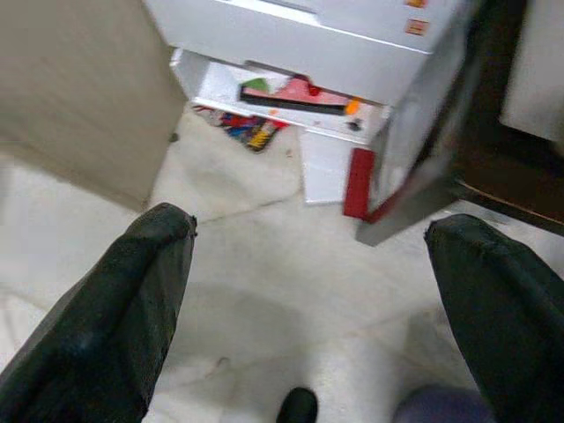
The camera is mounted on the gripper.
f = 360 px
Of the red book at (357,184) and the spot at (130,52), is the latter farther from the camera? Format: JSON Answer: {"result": false}
